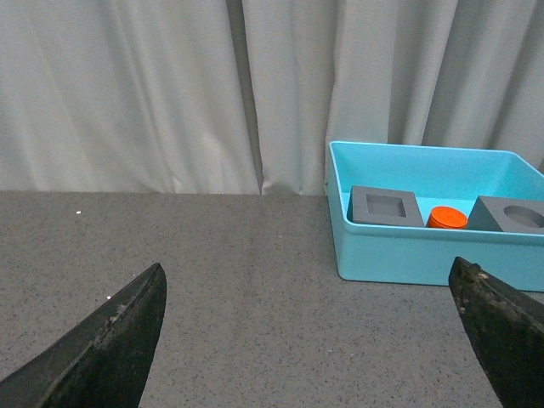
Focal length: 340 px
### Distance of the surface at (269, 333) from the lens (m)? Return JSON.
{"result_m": 0.389}

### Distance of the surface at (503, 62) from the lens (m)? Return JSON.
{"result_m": 0.534}

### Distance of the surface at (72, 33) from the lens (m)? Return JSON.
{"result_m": 0.477}

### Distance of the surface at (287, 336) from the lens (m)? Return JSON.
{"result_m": 0.387}

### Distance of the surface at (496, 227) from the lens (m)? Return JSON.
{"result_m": 0.433}

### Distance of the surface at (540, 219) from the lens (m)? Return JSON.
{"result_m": 0.459}

